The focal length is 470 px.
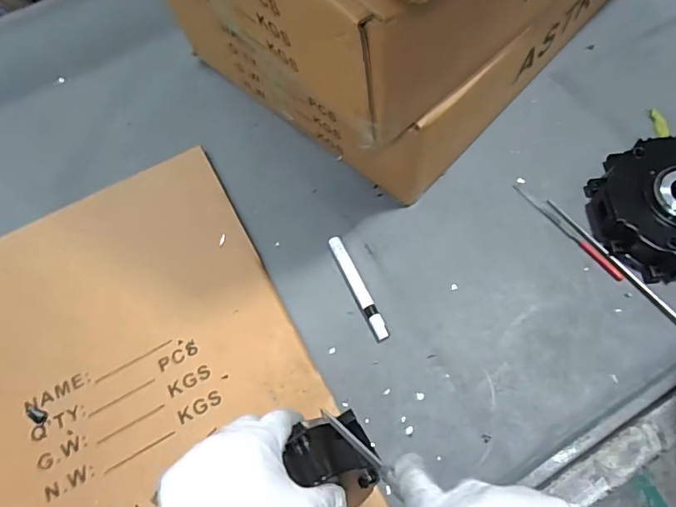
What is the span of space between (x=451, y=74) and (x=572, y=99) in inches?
12.54

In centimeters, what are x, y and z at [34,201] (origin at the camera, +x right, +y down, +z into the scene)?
(-42.5, -7.3, 69.2)

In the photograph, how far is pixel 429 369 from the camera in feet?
1.713

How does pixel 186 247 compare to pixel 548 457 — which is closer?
pixel 548 457

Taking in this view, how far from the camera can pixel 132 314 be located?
1.904 feet

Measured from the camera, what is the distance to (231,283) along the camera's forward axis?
0.583 metres

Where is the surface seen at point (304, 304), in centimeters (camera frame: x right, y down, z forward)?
(-3.9, 6.2, 57.2)

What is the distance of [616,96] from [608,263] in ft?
0.911

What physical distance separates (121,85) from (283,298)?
461 mm

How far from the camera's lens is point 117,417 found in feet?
1.746

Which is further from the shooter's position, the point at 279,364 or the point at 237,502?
the point at 279,364

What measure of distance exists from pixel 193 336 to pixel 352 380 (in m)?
0.192

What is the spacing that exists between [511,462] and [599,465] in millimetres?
89

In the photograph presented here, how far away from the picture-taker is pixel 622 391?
1.595 feet

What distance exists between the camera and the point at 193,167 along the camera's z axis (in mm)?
662

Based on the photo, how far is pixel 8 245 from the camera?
2.125 feet

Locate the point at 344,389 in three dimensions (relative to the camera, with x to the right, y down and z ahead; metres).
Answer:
(0.008, 0.151, 0.524)

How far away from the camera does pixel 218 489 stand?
0.293 m

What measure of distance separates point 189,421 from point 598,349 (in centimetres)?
46.1

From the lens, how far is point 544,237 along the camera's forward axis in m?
0.575

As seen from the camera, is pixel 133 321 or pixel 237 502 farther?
pixel 133 321

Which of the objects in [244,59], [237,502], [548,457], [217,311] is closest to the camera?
[237,502]

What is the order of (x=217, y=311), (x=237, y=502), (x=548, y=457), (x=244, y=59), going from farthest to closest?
(x=244, y=59) > (x=217, y=311) > (x=548, y=457) > (x=237, y=502)
